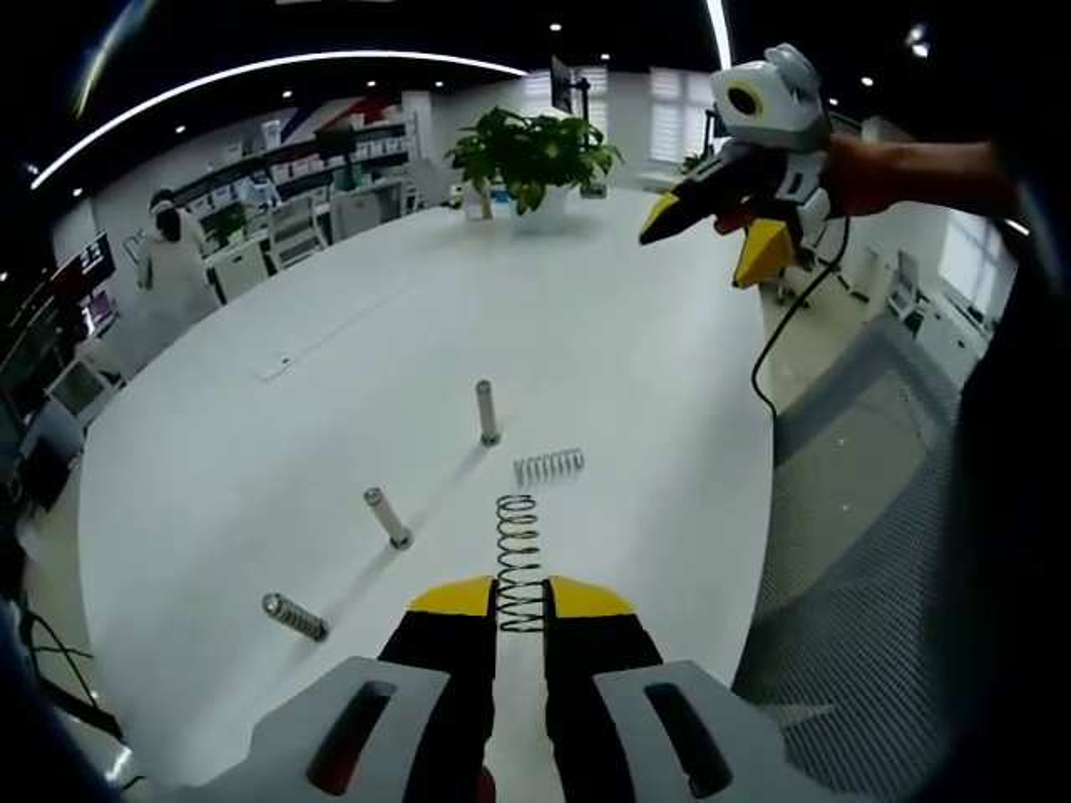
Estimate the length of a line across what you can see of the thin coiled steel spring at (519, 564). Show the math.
Physical span ≈ 2.8 cm
Endpoints: (497, 564), (541, 564)
Span in pixels = 541 − 497 = 44 px
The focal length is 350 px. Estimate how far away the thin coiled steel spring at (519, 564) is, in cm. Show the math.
Depth = focal length × physical span / span in pixels = 350 × 2.8 / 44 = 22.3 cm
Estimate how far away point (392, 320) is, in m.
0.470
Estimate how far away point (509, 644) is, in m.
0.177
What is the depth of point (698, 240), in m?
0.795
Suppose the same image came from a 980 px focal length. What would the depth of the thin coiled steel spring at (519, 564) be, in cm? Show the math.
Depth = focal length × physical span / span in pixels = 980 × 2.8 / 44 = 62.4 cm
